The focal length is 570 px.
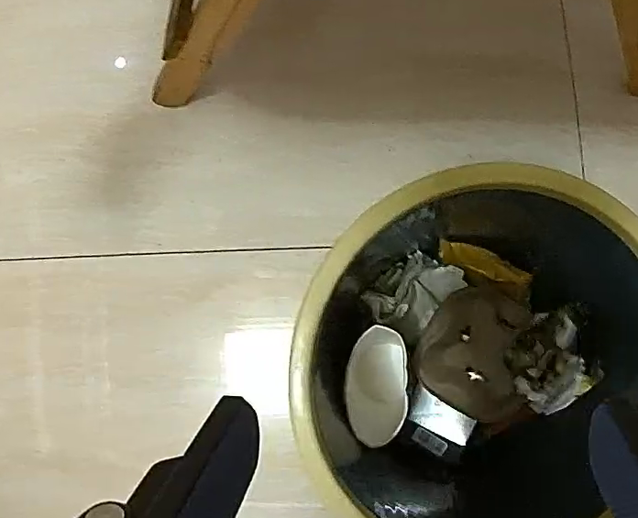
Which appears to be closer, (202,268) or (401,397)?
(401,397)

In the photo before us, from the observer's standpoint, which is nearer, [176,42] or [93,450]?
[176,42]

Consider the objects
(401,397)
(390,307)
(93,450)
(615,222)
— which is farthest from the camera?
(93,450)

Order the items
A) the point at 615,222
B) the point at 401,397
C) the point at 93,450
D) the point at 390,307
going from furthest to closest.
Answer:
the point at 93,450
the point at 390,307
the point at 401,397
the point at 615,222

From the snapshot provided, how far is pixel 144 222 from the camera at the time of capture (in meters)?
0.556

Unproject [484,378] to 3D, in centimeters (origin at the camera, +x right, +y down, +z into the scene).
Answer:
(12.4, 9.1, 40.9)

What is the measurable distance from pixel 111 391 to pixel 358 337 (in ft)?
0.916

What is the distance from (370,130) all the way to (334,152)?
0.138 feet

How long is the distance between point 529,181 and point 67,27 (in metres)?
0.561

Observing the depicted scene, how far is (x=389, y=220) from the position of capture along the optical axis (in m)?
0.282

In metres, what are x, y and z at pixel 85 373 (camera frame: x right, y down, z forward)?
(-0.248, 0.117, 0.549)

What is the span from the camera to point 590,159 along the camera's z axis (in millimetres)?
526

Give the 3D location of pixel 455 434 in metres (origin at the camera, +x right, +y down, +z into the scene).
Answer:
(0.108, 0.143, 0.435)

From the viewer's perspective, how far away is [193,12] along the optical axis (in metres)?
0.387

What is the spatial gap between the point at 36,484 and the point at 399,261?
18.53 inches

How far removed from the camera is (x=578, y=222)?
1.059ft

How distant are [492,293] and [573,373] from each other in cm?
9.1

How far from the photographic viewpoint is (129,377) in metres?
0.545

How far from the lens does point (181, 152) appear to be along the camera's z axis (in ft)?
1.832

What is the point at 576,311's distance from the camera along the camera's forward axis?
0.381 meters

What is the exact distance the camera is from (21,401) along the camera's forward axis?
21.76 inches

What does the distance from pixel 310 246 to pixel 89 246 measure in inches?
9.23
